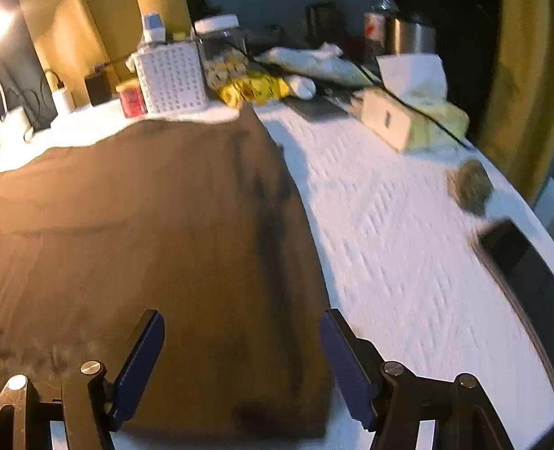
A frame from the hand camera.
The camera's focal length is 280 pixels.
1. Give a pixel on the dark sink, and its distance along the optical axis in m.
not in frame
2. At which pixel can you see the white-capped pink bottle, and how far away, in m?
can't see any white-capped pink bottle
